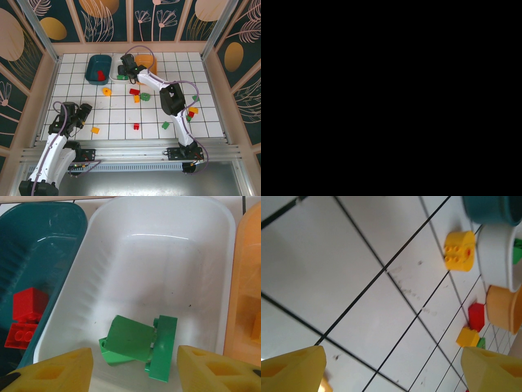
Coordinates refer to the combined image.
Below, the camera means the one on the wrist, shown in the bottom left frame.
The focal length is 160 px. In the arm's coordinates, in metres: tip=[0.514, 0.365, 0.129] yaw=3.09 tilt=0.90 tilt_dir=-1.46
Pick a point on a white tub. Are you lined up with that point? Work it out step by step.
White tub: at (163, 257)
Going straight down, the gripper lands at: (147, 359)
Error right in the picture ≈ 0.025 m
Error up in the picture ≈ 0.136 m
Picture right, in the arm's axes = (cos(yaw), sin(yaw)) = (cos(3.09), sin(3.09)) = (-0.999, 0.052)
Picture up, in the arm's axes = (-sin(yaw), cos(yaw)) = (-0.052, -0.999)
Move = error right * picture right + error up * picture up = 0.025 * (-0.999, 0.052) + 0.136 * (-0.052, -0.999) = (-0.032, -0.135) m
New position = tip + move = (0.514, 0.365) + (-0.032, -0.135) = (0.482, 0.230) m
Length of the move = sqrt((-0.032)^2 + (-0.135)^2) = 0.139 m
Lined up (within 0.02 m)? 0.139 >= 0.02, so no
